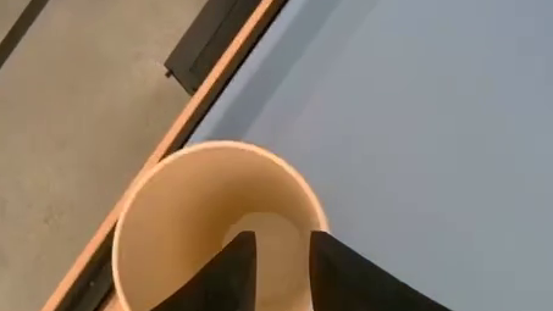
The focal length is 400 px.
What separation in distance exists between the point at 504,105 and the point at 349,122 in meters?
0.09

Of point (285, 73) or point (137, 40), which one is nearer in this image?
point (285, 73)

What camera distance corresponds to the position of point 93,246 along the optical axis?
9.60 inches

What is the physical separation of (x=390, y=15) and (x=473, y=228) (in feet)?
0.49

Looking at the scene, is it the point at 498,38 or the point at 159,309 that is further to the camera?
the point at 498,38

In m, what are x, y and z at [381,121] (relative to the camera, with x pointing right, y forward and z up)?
(0.066, 0.260, 0.021)

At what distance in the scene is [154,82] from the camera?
112.4 cm

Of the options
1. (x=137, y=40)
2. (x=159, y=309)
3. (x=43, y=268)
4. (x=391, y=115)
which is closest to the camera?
(x=159, y=309)

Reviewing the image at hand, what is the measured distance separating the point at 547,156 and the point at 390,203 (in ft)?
0.30

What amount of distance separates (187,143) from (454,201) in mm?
166

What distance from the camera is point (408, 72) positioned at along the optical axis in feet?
0.88

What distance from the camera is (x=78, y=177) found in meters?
1.08

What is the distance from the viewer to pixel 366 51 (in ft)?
0.91

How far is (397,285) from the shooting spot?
0.07 metres

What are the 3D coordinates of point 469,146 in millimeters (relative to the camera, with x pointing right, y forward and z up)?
(115, 247, 5)

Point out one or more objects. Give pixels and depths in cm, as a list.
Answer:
- tray floor [462,104]: 25.6 cm

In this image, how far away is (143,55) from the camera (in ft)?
3.79

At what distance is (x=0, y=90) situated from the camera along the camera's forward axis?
3.933 feet
